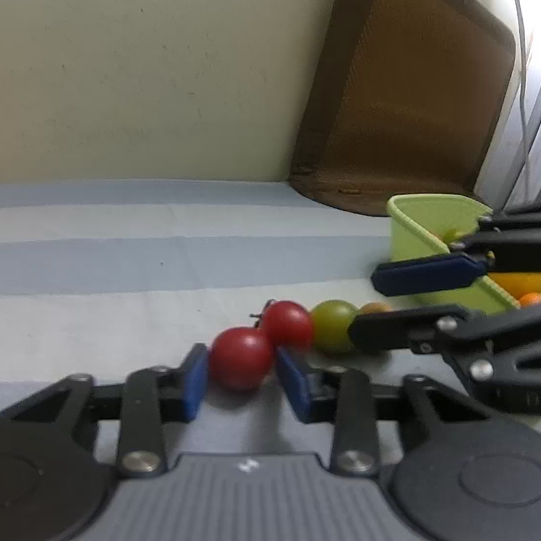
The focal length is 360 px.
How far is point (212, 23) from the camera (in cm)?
27.8
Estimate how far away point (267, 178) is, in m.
0.41
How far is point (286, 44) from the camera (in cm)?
31.3
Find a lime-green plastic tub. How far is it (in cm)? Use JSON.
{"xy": [429, 209], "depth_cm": 29.5}
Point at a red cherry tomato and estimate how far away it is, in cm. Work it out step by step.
Pixel: (243, 352)
Opposite edges: (241, 327), (241, 390)
Span in pixels = 390 - 327 = 63 px
Physical span: about 2.7 cm
Distance from the camera = focal length * physical span / span in pixels = 360 * 2.7 / 63 = 15.4 cm
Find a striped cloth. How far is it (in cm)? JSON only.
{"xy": [8, 290], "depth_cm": 17.7}
